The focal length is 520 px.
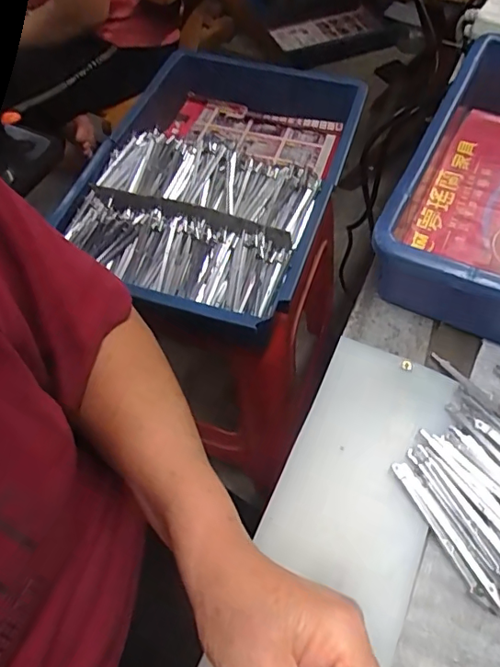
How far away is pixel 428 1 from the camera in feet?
2.660

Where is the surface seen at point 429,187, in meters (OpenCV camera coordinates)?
(0.160, -0.130, 0.467)

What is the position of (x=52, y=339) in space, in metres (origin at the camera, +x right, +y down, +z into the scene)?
(-0.106, 0.003, 0.282)

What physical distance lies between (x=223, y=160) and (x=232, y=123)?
208 mm

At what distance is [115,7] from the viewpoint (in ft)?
2.909

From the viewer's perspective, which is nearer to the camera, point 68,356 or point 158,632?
point 68,356

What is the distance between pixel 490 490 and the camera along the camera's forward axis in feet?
1.040

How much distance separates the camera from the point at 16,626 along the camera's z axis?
266mm

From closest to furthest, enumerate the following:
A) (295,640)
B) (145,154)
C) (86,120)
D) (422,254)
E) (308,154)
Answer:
(295,640) → (422,254) → (145,154) → (308,154) → (86,120)

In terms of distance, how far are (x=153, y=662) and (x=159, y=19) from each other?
3.449 feet

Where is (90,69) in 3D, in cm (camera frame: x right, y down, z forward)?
(-28.1, -46.6, 92.3)

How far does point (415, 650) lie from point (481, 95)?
1.557 feet

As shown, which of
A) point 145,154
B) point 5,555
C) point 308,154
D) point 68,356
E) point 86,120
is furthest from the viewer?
point 86,120

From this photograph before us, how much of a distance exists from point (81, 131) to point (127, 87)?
120 mm

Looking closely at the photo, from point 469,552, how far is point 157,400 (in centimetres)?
20.5

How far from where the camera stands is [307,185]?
588mm

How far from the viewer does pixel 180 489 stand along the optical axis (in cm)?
27.1

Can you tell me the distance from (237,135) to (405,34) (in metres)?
1.049

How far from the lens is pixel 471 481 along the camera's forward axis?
321 mm

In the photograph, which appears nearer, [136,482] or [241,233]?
[136,482]

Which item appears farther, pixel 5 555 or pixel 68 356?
pixel 68 356

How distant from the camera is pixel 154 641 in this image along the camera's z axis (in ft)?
1.205

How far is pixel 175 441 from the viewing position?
0.298 meters
